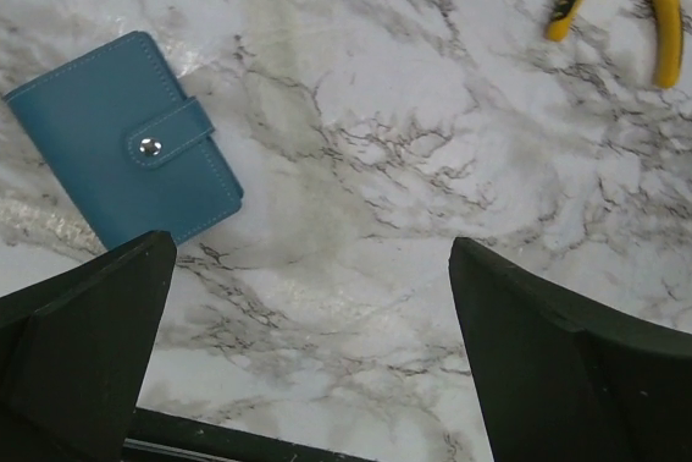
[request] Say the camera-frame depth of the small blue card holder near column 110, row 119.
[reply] 23.4 centimeters
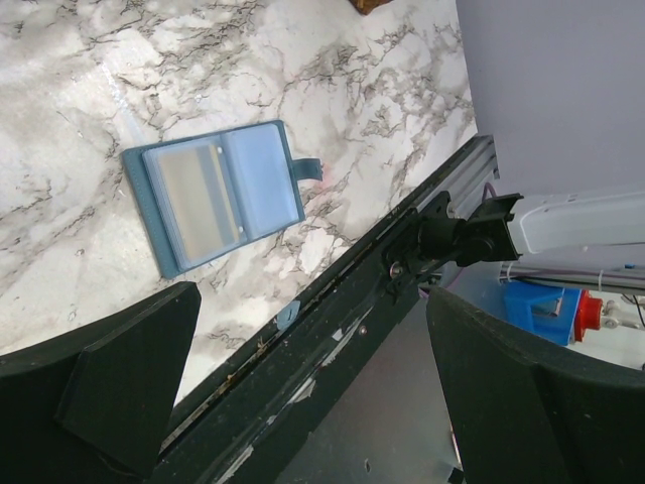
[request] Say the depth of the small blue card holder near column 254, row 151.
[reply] 35.9 centimeters
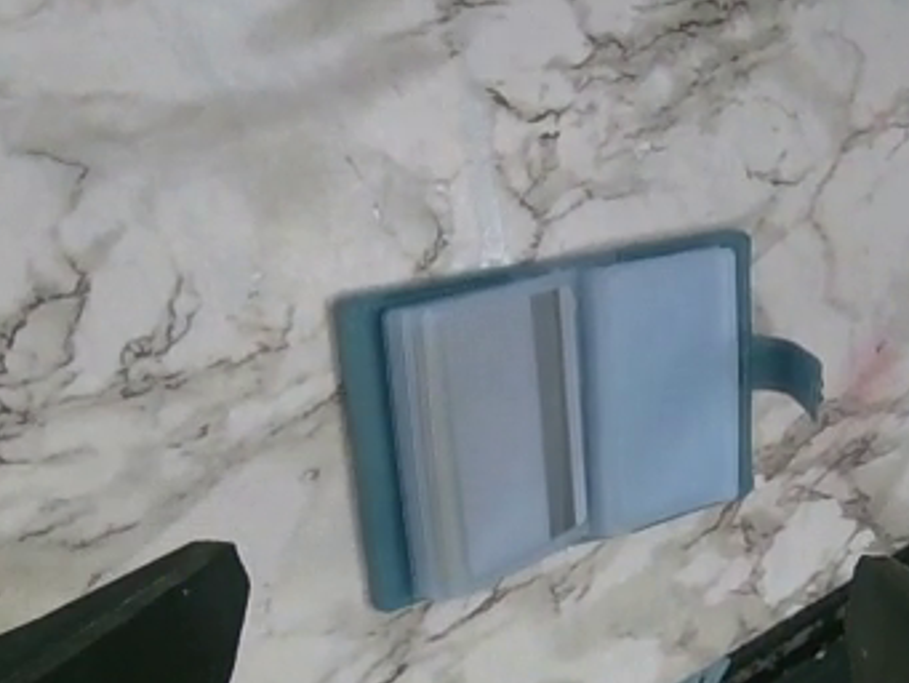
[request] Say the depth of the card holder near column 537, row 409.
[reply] 34.2 centimeters
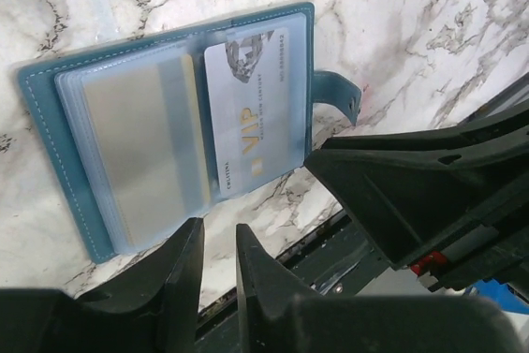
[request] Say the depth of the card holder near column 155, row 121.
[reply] 17.0 centimeters
